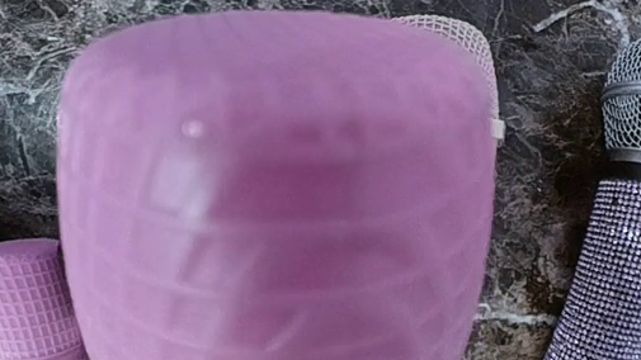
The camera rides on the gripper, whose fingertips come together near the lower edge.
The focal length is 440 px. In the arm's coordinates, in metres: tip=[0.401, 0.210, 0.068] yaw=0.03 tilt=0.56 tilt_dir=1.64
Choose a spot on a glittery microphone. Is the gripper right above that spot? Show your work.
Glittery microphone: pixel (632, 249)
Going straight down, the gripper lands at: (279, 293)
Gap right in the picture ≈ 0.120 m
Gap up in the picture ≈ 0.012 m
Picture right, in the arm's axes = (cos(yaw), sin(yaw)) = (cos(0.03), sin(0.03)) = (1.000, 0.030)
Picture up, in the arm's axes = (-sin(yaw), cos(yaw)) = (-0.030, 1.000)
Move = gap right * picture right + gap up * picture up = 0.120 * (1.000, 0.030) + 0.012 * (-0.030, 1.000) = (0.120, 0.016) m
Goal = tip + move = (0.401, 0.210) + (0.120, 0.016) = (0.521, 0.226) m
Length of the move = sqrt(0.120^2 + 0.016^2) = 0.121 m
Lined up (within 0.02 m)? 0.121 >= 0.02, so no
